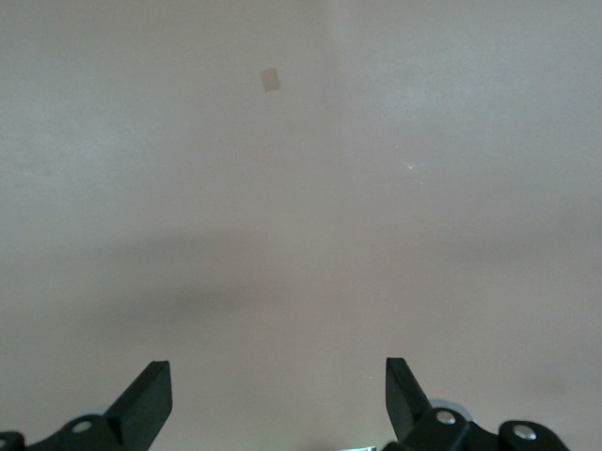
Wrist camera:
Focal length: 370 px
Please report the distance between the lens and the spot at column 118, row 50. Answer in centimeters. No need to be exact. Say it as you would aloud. Fifty-one centimetres.
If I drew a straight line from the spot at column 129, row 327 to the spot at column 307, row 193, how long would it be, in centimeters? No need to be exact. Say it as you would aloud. Thirty-seven centimetres.
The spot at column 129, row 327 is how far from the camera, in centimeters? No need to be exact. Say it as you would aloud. Sixty centimetres.
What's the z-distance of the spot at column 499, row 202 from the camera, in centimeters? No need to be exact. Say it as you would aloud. Fifty-seven centimetres.
